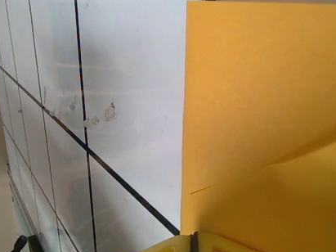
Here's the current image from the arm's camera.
Between the paper at [319, 138] and point [189, 120], the one that lies farther from the camera is point [189, 120].
From the lens, point [227, 88] is about eight centimetres away.
Point [59, 34] lies at roughly nineteen centimetres from the camera.
The distance from point [276, 143] to the paper at [319, 138] is one centimetre.
Along the camera's viewing axis, point [102, 185] is seventeen centimetres out.
Measured from the camera, point [221, 183] is eight centimetres away.
Looking through the camera, point [276, 143] is about seven centimetres away.
Relative to the camera, point [312, 150] sits at a depth of six centimetres.
